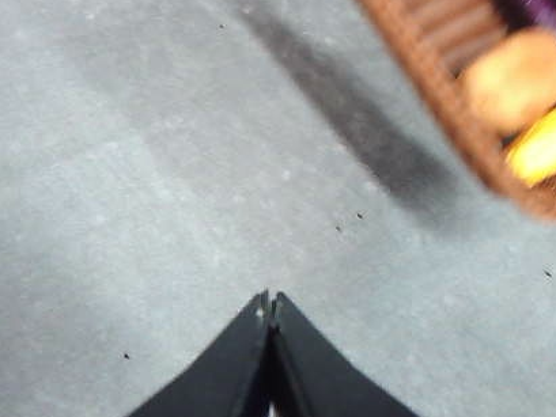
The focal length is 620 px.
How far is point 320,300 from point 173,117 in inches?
7.96

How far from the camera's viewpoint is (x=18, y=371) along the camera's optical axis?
1.253 ft

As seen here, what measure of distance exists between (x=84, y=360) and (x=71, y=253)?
0.079m

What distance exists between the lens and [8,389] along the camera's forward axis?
37.5 centimetres

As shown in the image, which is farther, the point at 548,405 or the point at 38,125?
the point at 38,125

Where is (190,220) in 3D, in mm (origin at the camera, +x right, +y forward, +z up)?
(-67, 472, -9)

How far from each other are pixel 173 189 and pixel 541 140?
0.271m

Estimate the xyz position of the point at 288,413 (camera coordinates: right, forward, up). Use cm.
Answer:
(0.2, 9.9, -3.3)

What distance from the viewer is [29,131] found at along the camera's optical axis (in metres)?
0.485

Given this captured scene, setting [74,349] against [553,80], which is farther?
[553,80]

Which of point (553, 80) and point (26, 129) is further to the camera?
point (26, 129)

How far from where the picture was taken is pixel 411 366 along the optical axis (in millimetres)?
447

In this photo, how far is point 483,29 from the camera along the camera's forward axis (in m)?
0.498

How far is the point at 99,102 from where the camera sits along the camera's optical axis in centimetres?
51.8

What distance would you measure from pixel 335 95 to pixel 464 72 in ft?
0.490

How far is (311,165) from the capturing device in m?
0.528

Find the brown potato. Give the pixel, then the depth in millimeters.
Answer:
(518, 80), 432 millimeters

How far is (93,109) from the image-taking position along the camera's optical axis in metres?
0.513
